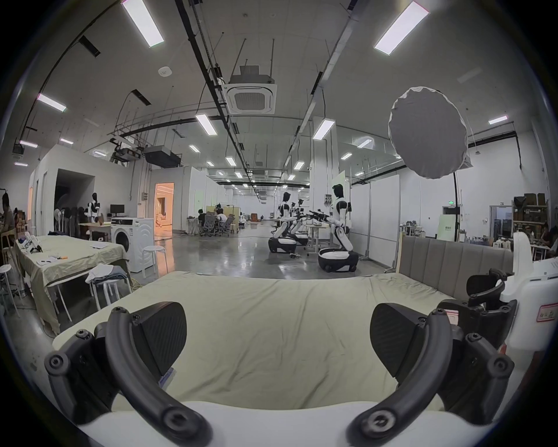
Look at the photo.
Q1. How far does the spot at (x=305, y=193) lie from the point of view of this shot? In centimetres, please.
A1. 906.2 centimetres

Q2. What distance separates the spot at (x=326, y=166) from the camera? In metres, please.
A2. 6.423 metres

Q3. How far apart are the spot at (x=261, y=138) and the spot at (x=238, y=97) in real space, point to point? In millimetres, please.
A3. 6104 millimetres

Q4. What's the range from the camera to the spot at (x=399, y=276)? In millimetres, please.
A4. 1135 millimetres

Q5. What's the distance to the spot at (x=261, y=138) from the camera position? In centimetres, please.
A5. 831.9 centimetres

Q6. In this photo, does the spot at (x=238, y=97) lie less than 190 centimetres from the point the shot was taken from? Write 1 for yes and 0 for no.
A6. 0

